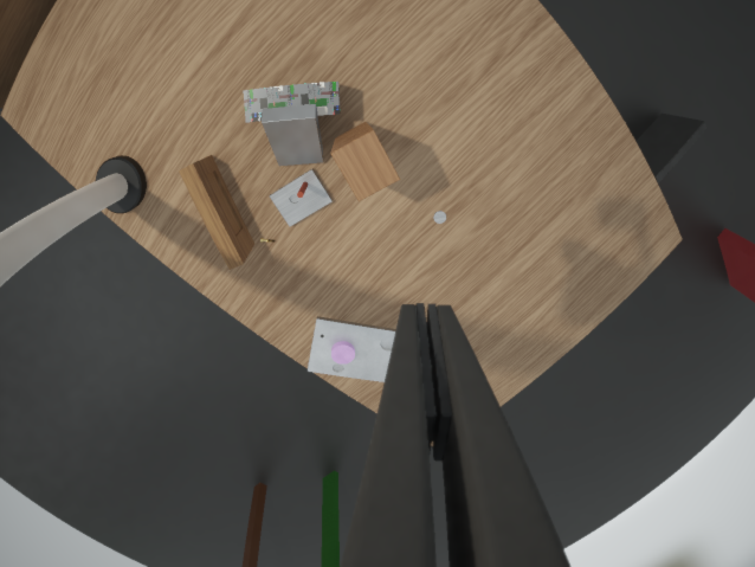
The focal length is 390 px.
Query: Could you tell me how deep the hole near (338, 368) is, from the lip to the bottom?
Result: Approx. 0.6 centimetres.
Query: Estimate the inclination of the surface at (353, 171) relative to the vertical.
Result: Approx. 90 deg.
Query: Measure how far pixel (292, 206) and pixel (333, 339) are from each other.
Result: Approx. 23.6 centimetres.
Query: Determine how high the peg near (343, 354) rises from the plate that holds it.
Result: Approx. 1.2 centimetres.
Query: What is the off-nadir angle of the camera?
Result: Approx. 27 deg.
